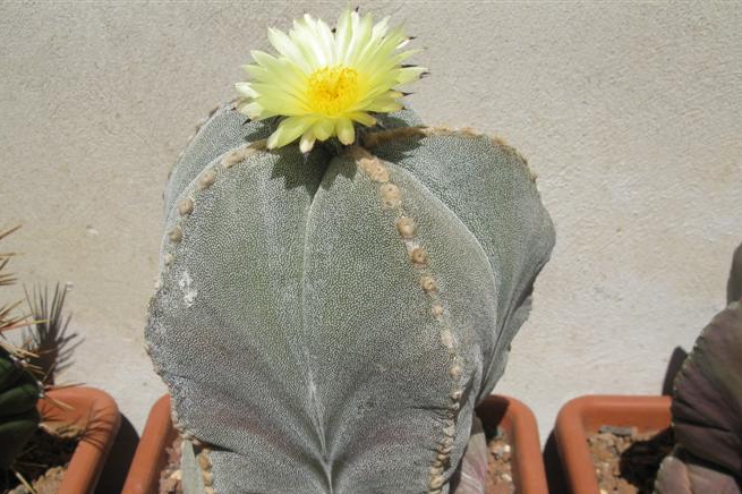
hey which is further back, the spot at [734, 460] or the yellow flower
Answer in a sentence.
Answer: The spot at [734, 460] is the farther one.
What distance separates the cactus crown near [342, 365] from the camera? Tell me briefly.
Answer: Estimated at 50.1 cm.
The yellow flower near [326, 78] from the cactus crown near [342, 365], distance? Answer in a sentence.
Answer: The distance is about 10.8 cm.
Could you estimate how far the spot at [337, 180] is from the camera? Tell me briefly.
Answer: Roughly 47.6 cm.
How far into the scene is the spot at [346, 422], counting from the camera? Tell me briefly.
Answer: Depth: 52.1 cm.
Calculate the distance from the spot at [337, 180] to the spot at [346, 422]. Tell me briefly.
Answer: roughly 10.2 cm
How far are the spot at [734, 460] and the spot at [135, 31] from each other? Tell me briefly.
Answer: About 35.0 cm, straight-line.
